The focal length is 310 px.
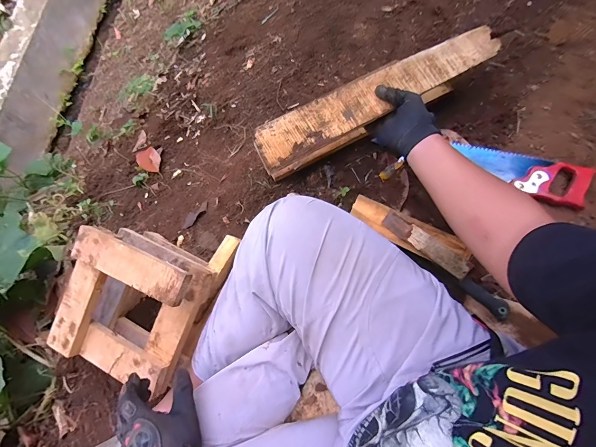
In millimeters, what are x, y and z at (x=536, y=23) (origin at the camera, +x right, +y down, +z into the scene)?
(539, -451, 700)

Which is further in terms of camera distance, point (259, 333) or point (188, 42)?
point (188, 42)

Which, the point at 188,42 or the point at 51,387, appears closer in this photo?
the point at 51,387

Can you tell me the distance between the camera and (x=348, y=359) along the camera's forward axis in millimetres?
464

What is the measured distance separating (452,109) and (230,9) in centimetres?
83.4

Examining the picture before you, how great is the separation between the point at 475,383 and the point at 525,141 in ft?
1.884

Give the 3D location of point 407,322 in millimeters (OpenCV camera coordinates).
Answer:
(154, 139, 435)

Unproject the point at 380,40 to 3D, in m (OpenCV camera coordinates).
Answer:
(0.200, -0.446, 0.757)

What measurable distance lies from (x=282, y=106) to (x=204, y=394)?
62.2cm

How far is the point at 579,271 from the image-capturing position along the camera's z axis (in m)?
0.303

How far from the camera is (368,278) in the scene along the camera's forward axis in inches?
17.55

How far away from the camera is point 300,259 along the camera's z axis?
455 mm

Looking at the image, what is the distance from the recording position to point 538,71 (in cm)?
68.6

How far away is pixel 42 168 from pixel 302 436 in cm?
168.8

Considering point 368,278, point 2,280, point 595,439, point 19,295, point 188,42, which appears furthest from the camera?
point 188,42

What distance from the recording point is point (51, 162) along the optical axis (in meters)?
1.450

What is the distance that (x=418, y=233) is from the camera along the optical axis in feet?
1.956

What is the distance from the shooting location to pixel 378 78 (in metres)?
0.612

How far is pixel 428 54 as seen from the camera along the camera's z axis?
0.626 meters

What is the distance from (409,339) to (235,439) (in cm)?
29.6

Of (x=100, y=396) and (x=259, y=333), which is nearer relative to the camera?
(x=259, y=333)

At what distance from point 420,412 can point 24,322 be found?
88.1 cm

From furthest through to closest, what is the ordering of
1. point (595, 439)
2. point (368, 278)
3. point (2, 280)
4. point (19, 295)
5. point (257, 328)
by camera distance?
1. point (19, 295)
2. point (2, 280)
3. point (257, 328)
4. point (368, 278)
5. point (595, 439)
